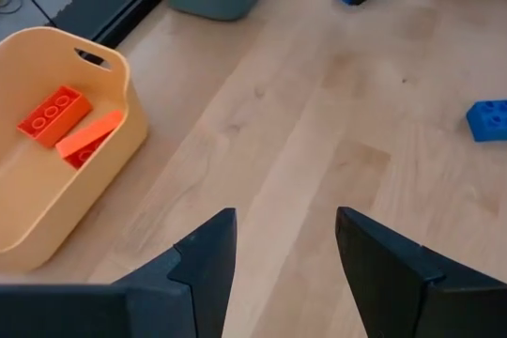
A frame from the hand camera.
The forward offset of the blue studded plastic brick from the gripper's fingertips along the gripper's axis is sixteen centimetres.
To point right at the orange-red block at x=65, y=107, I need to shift twenty-one centimetres left and one centimetre up.
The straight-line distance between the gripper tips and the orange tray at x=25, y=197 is twenty-nine centimetres.
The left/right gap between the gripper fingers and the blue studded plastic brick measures twenty centimetres right.
